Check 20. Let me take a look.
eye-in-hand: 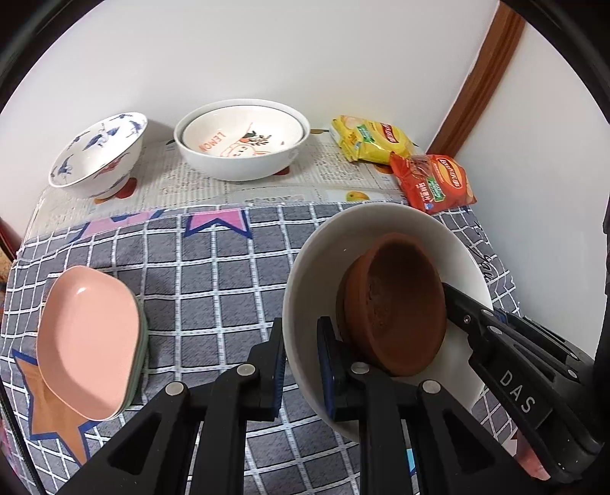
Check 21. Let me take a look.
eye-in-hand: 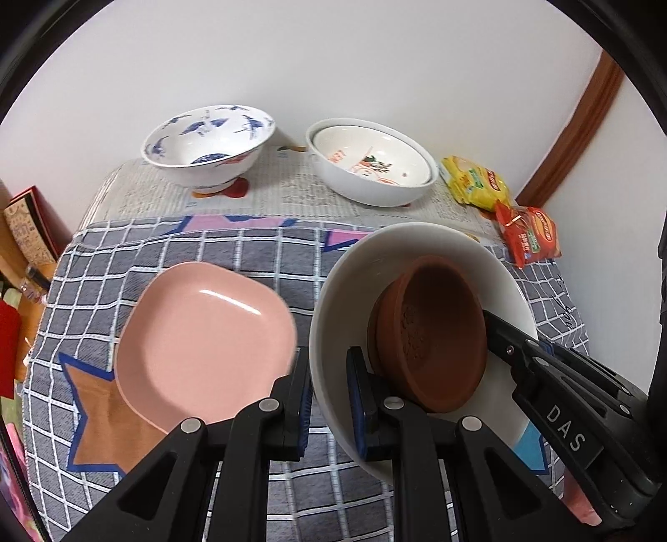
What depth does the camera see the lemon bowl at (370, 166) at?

38.2 cm

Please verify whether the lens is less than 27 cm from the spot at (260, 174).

no

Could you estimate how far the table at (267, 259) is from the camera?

26.0 cm

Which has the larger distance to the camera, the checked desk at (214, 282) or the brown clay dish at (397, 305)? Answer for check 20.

the checked desk

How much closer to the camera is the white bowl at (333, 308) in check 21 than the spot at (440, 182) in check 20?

22.2 cm

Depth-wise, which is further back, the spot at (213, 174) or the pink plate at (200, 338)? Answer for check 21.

the spot at (213, 174)

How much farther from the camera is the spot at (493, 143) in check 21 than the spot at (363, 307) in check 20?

32.9 cm

